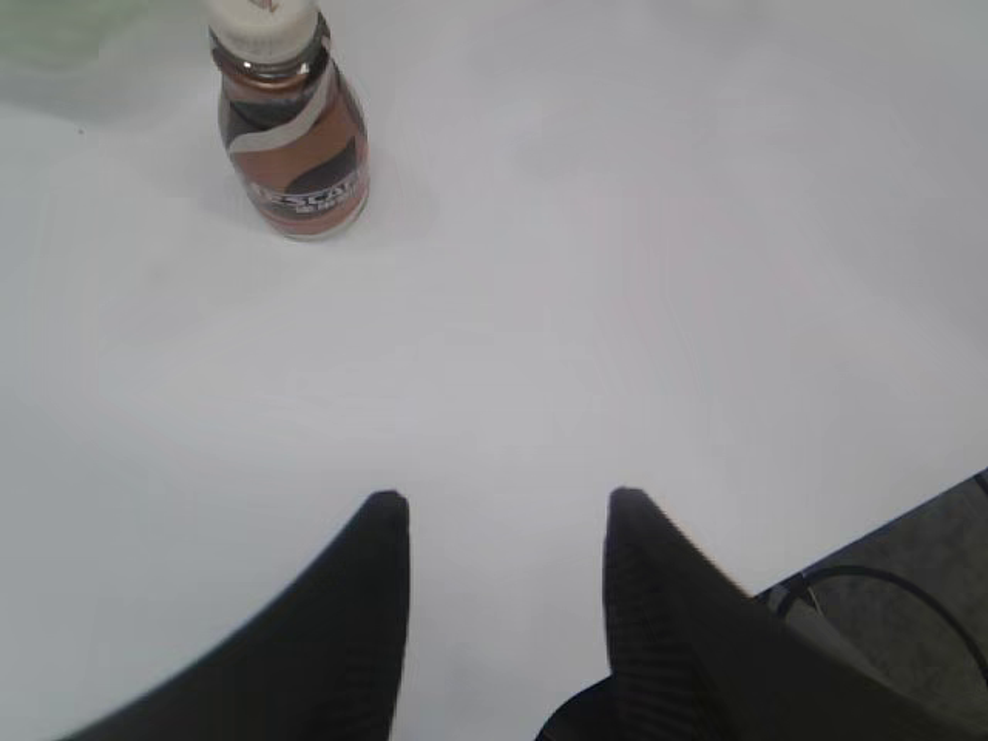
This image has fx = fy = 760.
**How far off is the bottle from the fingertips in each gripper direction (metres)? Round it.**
Left by 0.08 metres, then up by 0.05 metres, then forward by 0.19 metres.

